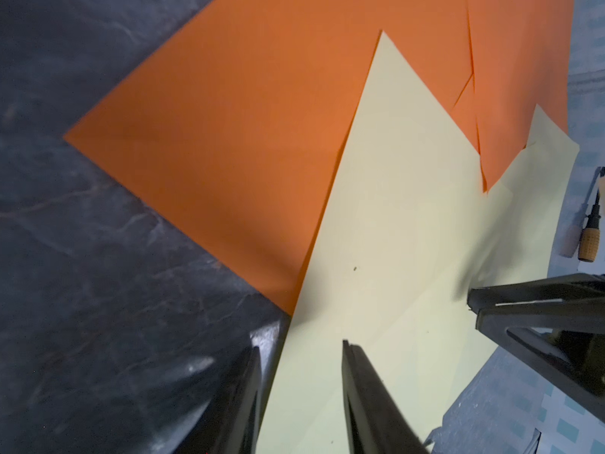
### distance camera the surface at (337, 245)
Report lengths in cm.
I'd say 11.3 cm.

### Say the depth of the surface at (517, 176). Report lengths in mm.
I'd estimate 224 mm.

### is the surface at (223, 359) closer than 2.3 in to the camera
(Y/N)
N.

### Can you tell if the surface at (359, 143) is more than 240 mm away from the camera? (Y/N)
N.

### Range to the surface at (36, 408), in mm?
Somewhere near 63 mm.

